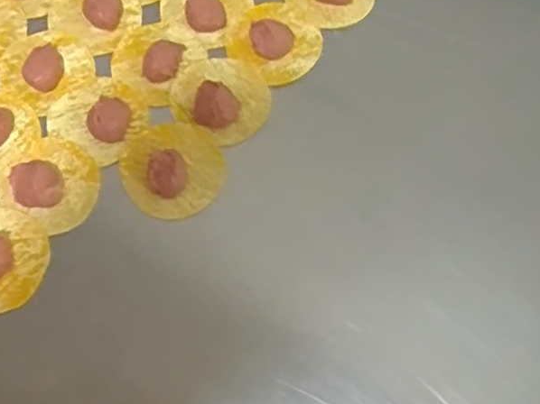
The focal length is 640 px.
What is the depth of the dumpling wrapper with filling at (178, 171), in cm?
51.0
